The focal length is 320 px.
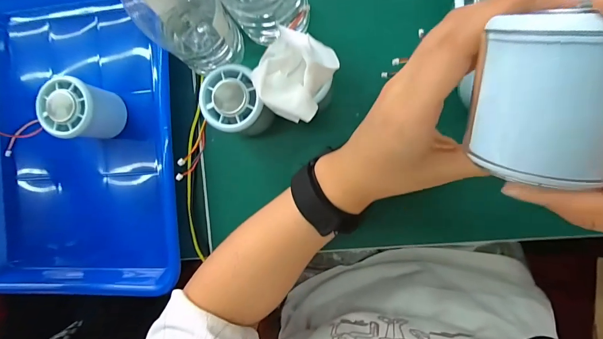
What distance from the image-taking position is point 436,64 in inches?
6.06

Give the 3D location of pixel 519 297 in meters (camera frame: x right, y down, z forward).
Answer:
(0.258, 0.151, 0.385)

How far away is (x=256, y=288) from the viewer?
0.291 meters

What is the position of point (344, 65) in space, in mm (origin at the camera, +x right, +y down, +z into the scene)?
(45, -108, 338)

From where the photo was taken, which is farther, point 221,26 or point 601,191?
point 221,26

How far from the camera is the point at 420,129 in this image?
0.169 metres

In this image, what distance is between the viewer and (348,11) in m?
0.318

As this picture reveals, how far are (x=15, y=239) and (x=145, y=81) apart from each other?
253 millimetres

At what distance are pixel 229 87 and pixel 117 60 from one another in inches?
6.26

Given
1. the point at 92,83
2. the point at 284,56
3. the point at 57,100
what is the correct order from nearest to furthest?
the point at 284,56 < the point at 57,100 < the point at 92,83

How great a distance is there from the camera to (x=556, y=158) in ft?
0.396

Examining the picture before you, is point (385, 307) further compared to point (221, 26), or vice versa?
point (385, 307)

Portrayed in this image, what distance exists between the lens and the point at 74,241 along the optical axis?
0.457 metres

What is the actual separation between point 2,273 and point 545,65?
53.0 centimetres

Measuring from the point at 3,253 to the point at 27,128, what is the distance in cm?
15.9

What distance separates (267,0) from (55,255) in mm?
434

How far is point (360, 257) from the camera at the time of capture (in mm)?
438

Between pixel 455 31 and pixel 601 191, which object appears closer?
pixel 601 191

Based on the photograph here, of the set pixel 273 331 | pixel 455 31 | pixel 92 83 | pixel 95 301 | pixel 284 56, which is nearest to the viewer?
pixel 455 31

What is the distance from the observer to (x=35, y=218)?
1.364 ft

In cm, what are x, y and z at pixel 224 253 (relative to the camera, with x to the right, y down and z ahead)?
(-6.9, 7.5, 28.9)

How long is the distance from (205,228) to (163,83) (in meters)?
0.152

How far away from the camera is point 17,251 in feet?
1.282
